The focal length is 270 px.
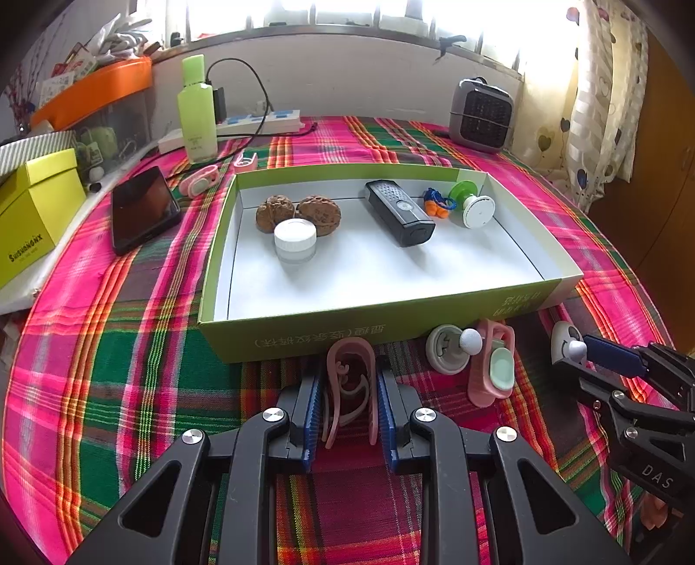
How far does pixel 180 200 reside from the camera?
0.746 ft

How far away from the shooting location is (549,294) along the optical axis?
141 millimetres

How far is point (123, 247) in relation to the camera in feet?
0.56

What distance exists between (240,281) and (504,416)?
171mm

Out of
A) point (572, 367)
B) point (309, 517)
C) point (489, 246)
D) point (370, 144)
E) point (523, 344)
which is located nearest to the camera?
point (309, 517)

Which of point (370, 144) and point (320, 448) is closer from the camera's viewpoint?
point (320, 448)

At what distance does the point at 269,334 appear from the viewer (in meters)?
0.11

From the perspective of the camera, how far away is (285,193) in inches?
8.32

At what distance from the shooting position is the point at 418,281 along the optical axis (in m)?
0.17

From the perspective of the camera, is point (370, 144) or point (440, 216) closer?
point (440, 216)

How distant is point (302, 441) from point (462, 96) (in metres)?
0.50

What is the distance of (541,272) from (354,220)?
0.16m

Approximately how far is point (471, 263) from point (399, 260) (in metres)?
0.06

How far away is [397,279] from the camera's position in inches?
6.59

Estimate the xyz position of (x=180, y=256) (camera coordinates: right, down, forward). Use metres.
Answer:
(-0.125, -0.021, 0.173)

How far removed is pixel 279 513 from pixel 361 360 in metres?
0.08

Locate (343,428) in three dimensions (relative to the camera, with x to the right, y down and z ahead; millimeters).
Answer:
(-2, 65, 107)

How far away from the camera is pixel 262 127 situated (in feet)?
1.18

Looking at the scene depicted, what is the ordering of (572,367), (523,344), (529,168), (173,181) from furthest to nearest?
(529,168), (173,181), (523,344), (572,367)

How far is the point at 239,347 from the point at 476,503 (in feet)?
0.44

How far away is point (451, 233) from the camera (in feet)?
0.68

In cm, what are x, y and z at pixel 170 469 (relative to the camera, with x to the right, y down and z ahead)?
(-4.9, 5.0, 4.7)

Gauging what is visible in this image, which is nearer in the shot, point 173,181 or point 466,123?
point 173,181
